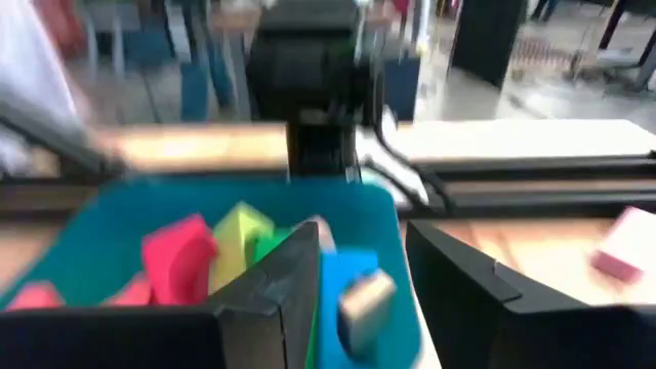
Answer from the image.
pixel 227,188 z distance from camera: 0.2 metres.
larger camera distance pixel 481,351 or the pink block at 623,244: The pink block at 623,244.
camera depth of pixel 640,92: 2.7 metres.
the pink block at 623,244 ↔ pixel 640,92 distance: 3.6 metres.
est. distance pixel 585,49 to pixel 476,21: 1.4 metres.
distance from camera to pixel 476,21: 2.9 metres.
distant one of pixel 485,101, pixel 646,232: Pixel 485,101.
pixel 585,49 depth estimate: 3.4 metres.
